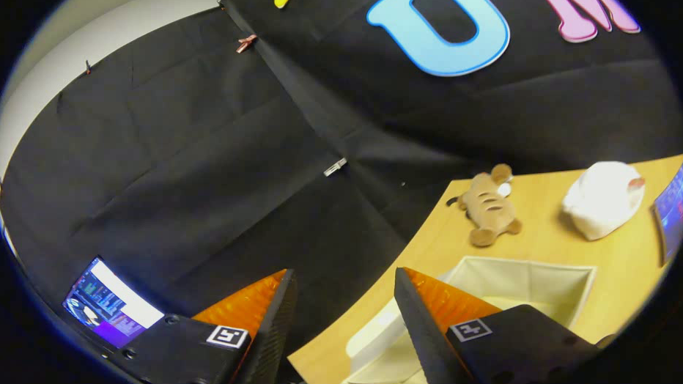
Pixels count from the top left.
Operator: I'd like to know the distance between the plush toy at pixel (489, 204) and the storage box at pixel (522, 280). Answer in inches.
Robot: 10.8
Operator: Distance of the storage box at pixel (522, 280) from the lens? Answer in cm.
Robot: 21.6
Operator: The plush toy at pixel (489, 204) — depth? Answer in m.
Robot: 0.454
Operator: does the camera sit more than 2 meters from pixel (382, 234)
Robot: no
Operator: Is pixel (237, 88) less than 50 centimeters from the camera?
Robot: no
